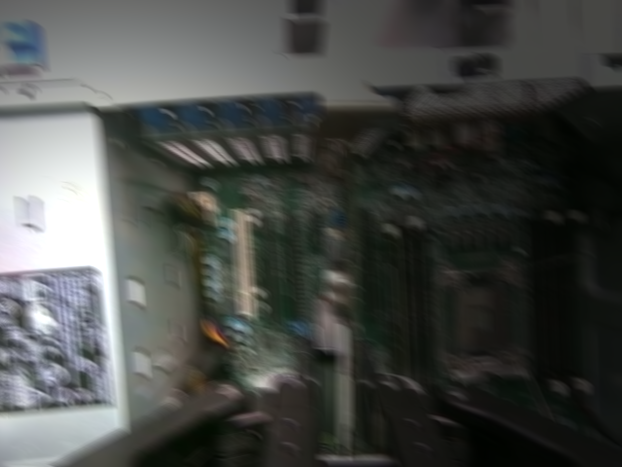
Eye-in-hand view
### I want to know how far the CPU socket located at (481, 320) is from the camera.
about 32.8 cm

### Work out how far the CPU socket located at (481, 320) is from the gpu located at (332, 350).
about 23.8 cm

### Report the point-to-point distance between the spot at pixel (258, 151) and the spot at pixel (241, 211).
about 5.9 cm

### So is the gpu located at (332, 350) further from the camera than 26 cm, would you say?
nope

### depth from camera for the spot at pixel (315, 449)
about 7.4 cm

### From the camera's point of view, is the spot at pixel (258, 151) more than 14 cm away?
yep

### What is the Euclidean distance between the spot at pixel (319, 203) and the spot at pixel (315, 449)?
about 25.7 cm

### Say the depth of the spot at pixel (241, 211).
about 30.6 cm

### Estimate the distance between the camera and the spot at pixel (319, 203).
about 32.1 cm

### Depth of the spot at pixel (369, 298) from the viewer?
about 32.3 cm

